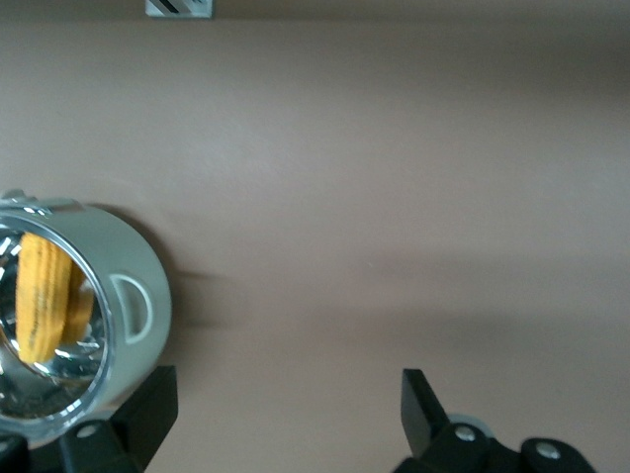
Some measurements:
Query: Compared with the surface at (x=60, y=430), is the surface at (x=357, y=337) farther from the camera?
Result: yes
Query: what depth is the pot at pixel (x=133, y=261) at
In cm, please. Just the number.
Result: 43
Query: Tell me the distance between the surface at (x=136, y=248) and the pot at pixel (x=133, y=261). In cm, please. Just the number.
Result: 3
